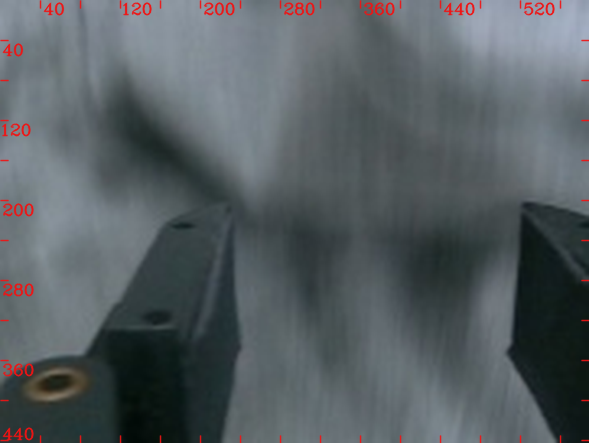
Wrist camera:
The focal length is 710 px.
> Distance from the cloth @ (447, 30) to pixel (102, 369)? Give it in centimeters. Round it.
8
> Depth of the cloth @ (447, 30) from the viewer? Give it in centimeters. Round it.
11
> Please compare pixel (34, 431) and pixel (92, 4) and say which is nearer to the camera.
pixel (34, 431)
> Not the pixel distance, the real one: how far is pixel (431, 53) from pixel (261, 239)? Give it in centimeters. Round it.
7
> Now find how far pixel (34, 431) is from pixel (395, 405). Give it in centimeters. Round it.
10
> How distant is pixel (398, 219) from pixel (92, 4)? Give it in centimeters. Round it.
10
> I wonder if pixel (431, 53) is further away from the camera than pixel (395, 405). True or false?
False
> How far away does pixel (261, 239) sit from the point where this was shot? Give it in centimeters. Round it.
16
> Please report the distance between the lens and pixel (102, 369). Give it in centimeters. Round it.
7
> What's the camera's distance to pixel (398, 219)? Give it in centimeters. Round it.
14
